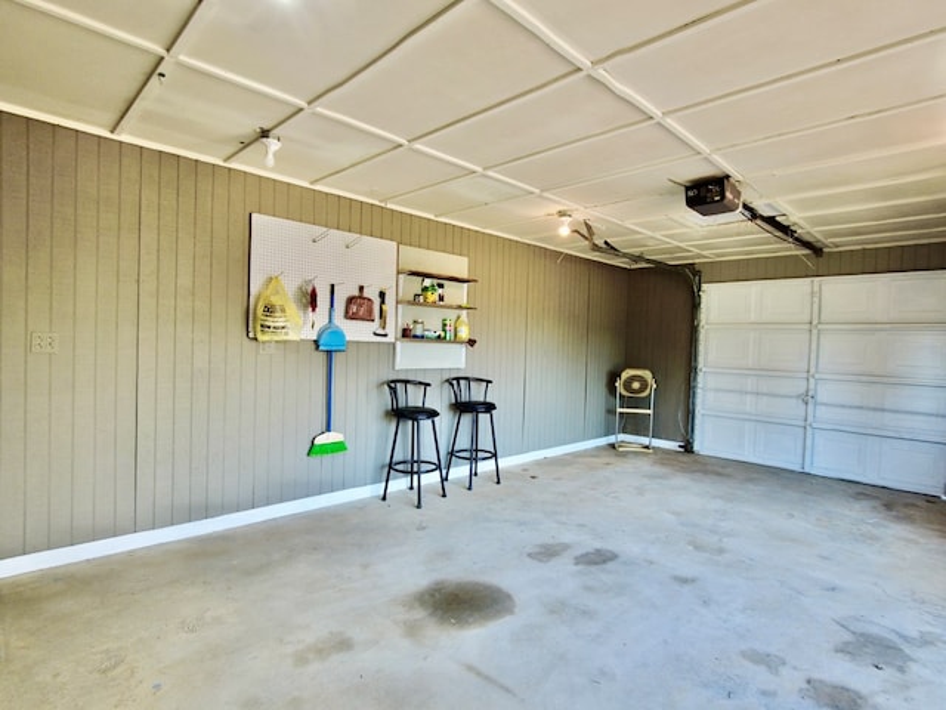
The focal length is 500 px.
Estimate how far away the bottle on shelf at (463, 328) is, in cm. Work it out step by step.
Opposite edges: (463, 311), (463, 342)
Physical size ≈ 30.4 cm
Size in the image = 342 - 311 = 31 px
Distance from the camera = focal length × physical size / size in the image = 500 × 30.4 / 31 = 490.3 cm
